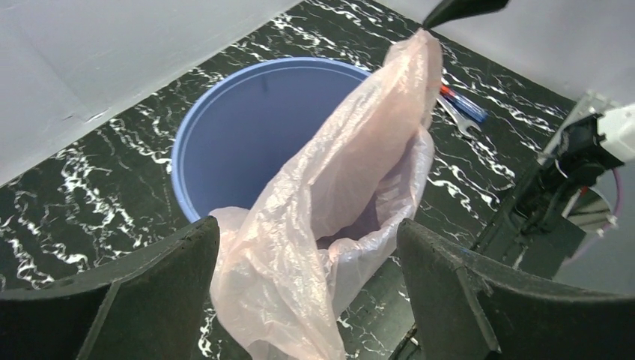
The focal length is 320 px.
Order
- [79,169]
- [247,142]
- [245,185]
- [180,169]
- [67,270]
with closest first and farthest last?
[180,169], [247,142], [245,185], [67,270], [79,169]

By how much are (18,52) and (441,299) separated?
73.2 cm

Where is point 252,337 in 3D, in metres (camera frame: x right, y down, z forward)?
(-0.037, 0.096, 0.200)

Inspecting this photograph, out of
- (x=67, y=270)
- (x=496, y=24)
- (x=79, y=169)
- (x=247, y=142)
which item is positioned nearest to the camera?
(x=247, y=142)

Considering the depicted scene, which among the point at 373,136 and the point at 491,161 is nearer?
the point at 373,136

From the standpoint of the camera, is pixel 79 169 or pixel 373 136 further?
pixel 79 169

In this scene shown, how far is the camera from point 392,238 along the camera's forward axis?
26.6 cm

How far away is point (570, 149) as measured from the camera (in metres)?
0.501

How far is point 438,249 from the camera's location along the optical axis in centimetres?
10.2

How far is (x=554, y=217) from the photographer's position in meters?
0.563

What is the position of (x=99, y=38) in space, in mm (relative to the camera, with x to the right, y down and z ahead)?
(-403, -273, 605)

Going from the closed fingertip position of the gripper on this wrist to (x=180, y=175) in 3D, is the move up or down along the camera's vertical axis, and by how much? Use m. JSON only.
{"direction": "up", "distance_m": 0.025}

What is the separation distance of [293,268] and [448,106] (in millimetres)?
629

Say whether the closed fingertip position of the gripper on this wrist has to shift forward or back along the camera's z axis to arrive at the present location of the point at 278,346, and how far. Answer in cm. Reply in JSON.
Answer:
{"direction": "forward", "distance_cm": 2.9}

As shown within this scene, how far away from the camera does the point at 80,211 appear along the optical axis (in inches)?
22.84

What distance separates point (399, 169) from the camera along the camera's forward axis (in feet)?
1.066

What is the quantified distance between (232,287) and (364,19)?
850 millimetres

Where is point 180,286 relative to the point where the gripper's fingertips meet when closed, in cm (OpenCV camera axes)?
(-4.0, 1.6, -4.5)

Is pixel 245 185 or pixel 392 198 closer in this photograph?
pixel 392 198

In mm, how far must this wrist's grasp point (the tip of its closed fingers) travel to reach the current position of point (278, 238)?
59

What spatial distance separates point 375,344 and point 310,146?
0.370 m

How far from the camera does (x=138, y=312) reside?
0.263 feet

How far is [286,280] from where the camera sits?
19.0 cm

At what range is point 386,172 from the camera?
346 mm

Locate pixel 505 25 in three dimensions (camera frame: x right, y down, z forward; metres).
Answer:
(0.444, -0.359, 0.732)

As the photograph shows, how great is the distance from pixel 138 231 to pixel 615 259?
0.813 meters

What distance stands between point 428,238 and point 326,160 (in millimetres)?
130
